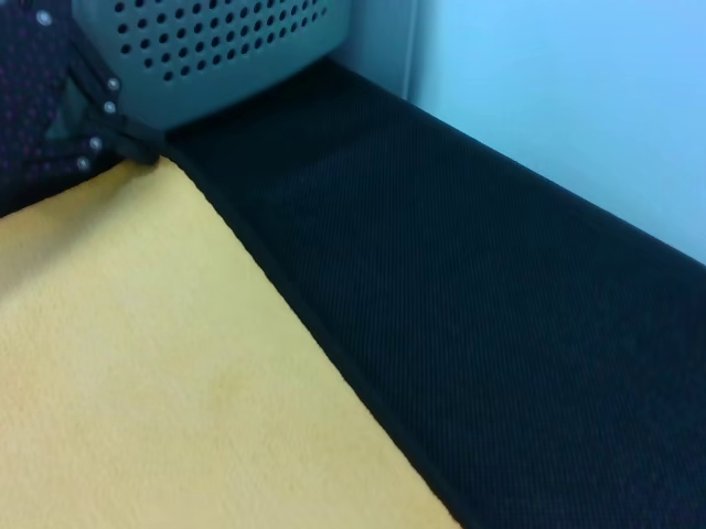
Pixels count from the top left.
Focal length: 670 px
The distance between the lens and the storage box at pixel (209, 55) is 35.6cm.
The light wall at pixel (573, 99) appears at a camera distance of 37.9cm.
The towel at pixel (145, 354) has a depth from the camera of 25.4cm.
